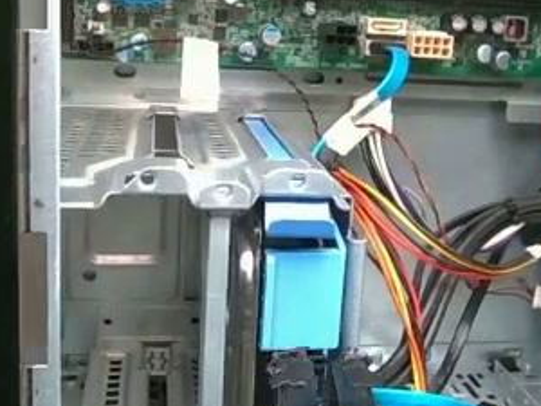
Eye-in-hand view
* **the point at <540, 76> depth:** 329 mm
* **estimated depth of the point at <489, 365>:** 384 mm
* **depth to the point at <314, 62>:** 311 mm
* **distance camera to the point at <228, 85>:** 318 mm
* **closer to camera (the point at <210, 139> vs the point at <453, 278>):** the point at <210, 139>
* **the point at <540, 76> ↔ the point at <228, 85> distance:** 146 mm
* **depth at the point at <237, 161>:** 215 mm
